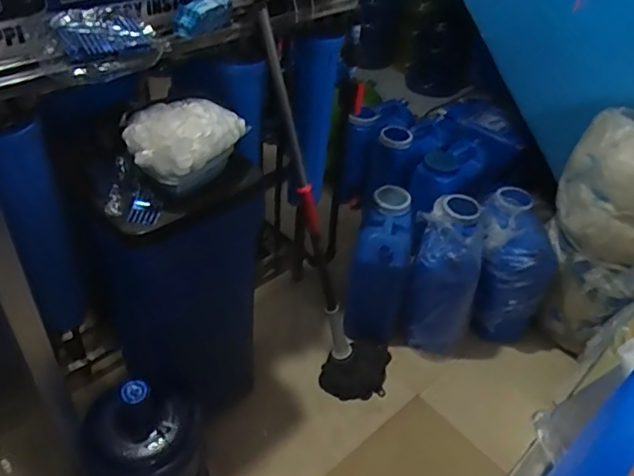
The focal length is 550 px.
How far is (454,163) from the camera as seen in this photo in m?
1.878

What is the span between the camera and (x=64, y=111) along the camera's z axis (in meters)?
0.948

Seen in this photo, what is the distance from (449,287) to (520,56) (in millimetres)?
936

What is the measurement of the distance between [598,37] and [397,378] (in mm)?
1285

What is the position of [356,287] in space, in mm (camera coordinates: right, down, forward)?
(116, 144, 1597)

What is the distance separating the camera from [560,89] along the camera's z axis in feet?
6.353

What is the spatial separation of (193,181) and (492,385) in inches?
43.58

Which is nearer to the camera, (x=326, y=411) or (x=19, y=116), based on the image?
(x=19, y=116)

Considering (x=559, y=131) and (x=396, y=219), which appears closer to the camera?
(x=396, y=219)

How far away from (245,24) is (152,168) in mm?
346

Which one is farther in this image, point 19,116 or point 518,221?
point 518,221

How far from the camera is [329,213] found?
176.4cm

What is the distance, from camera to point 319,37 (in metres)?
1.235

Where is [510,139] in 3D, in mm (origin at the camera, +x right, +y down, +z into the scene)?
(748, -381, 2114)

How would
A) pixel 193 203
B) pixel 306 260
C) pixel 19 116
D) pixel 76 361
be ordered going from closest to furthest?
pixel 19 116, pixel 193 203, pixel 76 361, pixel 306 260

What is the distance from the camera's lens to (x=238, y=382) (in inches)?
62.58

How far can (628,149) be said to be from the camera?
139.5 cm

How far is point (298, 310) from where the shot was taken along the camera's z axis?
1800 millimetres

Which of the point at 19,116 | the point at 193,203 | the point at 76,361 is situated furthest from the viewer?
the point at 76,361

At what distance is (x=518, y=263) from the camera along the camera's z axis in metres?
1.570

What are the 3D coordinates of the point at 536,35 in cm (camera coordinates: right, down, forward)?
(75.2, -69.4, 187.7)

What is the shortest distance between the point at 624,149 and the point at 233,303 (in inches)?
43.50

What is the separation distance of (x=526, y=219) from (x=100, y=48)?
49.33 inches
